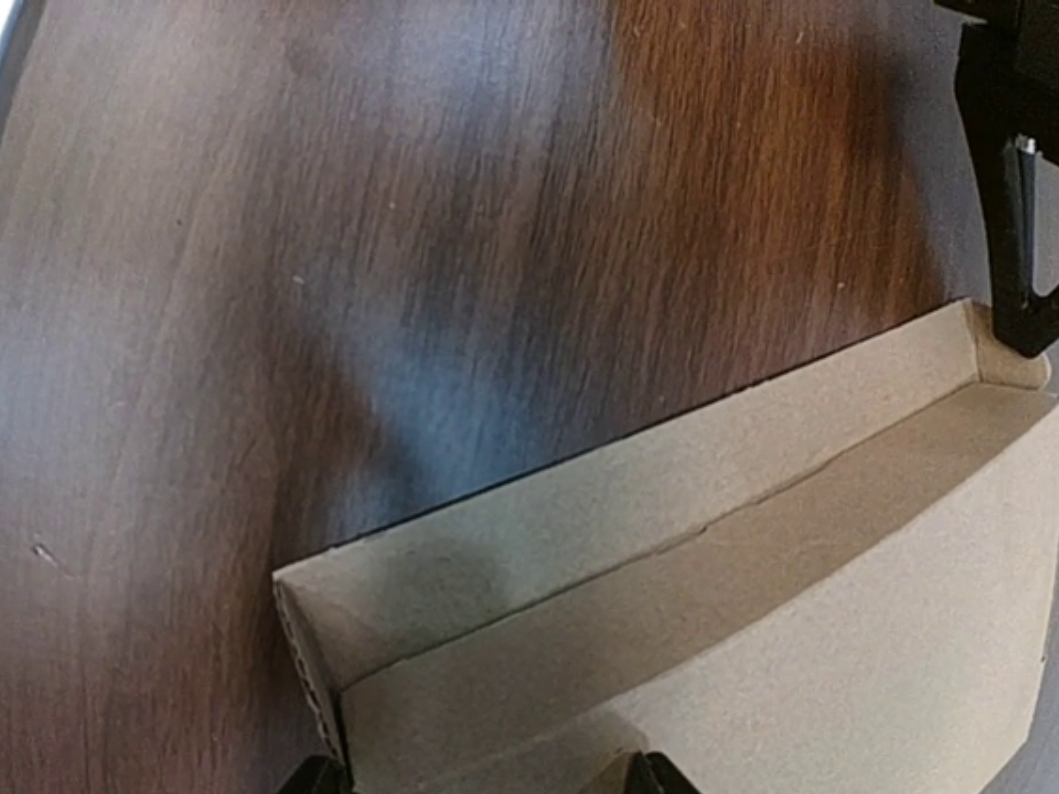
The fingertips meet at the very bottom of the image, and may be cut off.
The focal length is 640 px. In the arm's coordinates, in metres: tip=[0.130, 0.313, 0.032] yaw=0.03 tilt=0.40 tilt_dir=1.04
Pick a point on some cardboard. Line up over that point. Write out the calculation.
Cardboard: at (787, 591)
Spot straight below the gripper: (486, 789)
Error right in the image ≈ 0.050 m
Error up in the image ≈ 0.029 m
Image right, in the arm's axes = (cos(yaw), sin(yaw)) = (cos(0.03), sin(0.03)) = (1.000, 0.030)
Image up, in the arm's axes = (-sin(yaw), cos(yaw)) = (-0.030, 1.000)
Move = error right × image right + error up × image up = 0.050 × (1.000, 0.030) + 0.029 × (-0.030, 1.000) = (0.049, 0.031) m
New position = tip + move = (0.130, 0.313) + (0.049, 0.031) = (0.179, 0.344) m
Distance to move = √(0.049² + 0.031²) = 0.058 m
Lined up before moving (within 0.02 m)? 0.058 ≥ 0.02, so no
